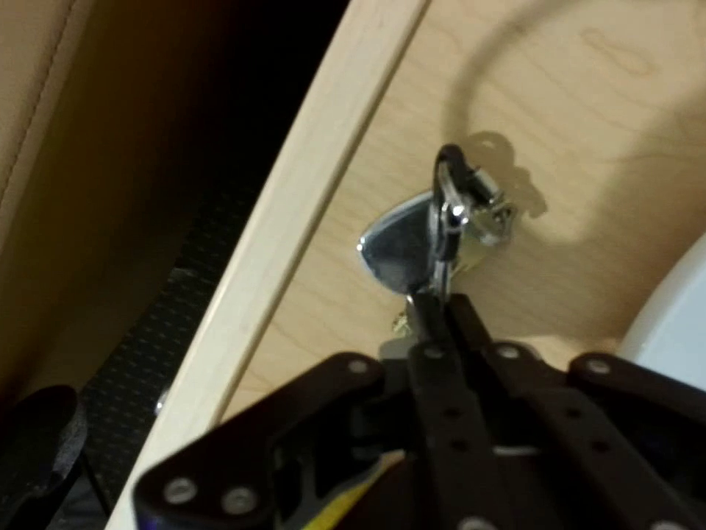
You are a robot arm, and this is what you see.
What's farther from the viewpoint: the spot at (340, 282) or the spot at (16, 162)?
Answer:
The spot at (16, 162).
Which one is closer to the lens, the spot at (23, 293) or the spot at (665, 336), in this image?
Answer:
The spot at (665, 336).
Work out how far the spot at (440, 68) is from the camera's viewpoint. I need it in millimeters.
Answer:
160 mm.
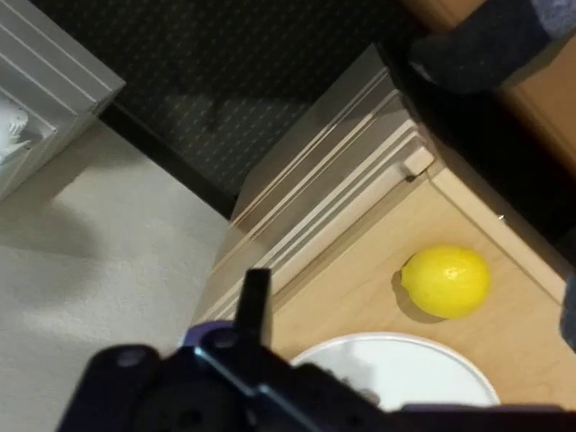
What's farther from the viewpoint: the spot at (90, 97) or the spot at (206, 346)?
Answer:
The spot at (90, 97).
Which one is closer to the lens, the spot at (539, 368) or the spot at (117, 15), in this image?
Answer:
The spot at (539, 368).
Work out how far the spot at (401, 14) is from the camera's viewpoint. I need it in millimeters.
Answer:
1121 mm.
